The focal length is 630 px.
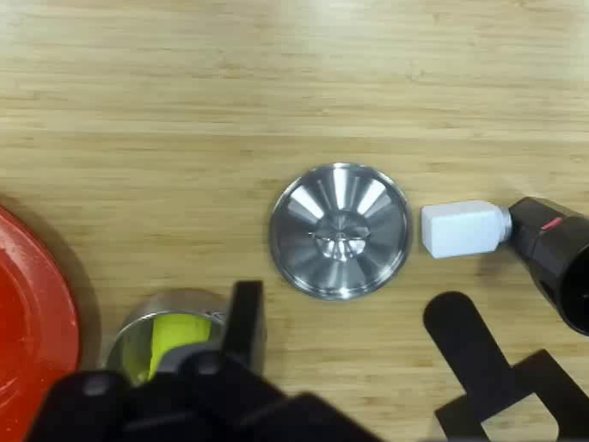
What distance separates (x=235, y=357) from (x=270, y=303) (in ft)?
1.382

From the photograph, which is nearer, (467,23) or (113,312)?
(467,23)

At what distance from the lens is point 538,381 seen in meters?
0.544

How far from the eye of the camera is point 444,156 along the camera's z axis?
1.668ft

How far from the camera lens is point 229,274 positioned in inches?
20.83

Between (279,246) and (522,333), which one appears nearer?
(279,246)

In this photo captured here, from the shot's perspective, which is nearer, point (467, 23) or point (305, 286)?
point (467, 23)

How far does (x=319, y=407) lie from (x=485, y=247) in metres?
0.430

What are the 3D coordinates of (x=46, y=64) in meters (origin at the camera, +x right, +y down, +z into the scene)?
(-0.178, -0.112, 0.463)

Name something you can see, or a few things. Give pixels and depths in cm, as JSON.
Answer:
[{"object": "black cup", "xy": [562, 250], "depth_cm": 42.8}, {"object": "steel lid", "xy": [340, 231], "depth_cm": 51.6}, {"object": "white bottle", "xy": [463, 227], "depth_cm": 49.3}]

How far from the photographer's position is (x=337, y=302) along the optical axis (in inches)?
21.43

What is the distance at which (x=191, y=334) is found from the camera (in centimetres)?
49.1

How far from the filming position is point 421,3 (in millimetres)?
467

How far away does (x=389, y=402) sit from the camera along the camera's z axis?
22.91 inches

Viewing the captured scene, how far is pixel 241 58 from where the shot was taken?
0.472 m

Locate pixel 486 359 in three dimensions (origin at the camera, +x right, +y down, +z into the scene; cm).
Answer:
(17.6, 12.7, 57.1)

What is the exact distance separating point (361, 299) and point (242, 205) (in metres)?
0.133

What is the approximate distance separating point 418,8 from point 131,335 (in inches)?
13.32
